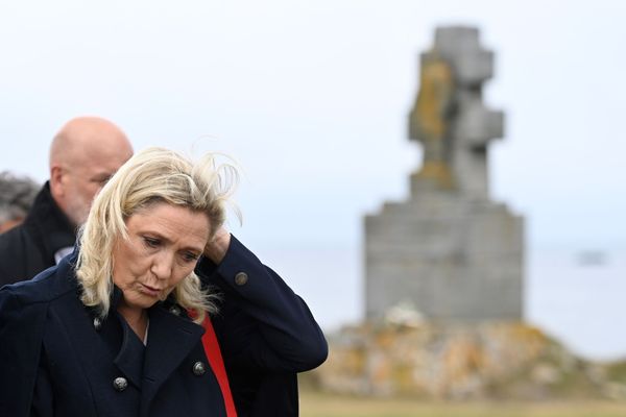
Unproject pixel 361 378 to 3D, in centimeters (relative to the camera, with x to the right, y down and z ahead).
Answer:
(50, 175, 2392)

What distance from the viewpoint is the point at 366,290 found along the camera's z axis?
2549cm

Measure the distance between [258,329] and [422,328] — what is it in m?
18.3

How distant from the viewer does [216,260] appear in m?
5.87

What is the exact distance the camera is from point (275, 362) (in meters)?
5.89

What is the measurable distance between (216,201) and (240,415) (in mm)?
815

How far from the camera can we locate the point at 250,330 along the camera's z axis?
5942mm

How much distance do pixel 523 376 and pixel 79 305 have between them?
61.8ft

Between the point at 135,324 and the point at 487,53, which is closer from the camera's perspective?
the point at 135,324

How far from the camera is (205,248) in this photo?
5852 millimetres

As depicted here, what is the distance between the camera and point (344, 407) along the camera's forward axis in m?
21.9

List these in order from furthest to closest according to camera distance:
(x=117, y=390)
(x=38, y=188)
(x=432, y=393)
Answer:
(x=432, y=393), (x=38, y=188), (x=117, y=390)

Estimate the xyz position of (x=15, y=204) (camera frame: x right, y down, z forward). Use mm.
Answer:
(-1199, -15, 9389)

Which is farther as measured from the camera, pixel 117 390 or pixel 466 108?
pixel 466 108

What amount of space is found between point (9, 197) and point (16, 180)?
280mm

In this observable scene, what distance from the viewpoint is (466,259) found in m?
25.0

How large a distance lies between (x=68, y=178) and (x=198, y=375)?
247 cm

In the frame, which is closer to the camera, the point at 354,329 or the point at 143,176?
the point at 143,176

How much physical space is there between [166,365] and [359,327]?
63.6 ft

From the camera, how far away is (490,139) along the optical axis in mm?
25056

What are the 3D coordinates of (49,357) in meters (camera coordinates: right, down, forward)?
(-0.59, 0.33, 5.23)

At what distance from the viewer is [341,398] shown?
77.2 feet

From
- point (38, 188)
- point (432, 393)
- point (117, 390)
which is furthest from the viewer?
point (432, 393)
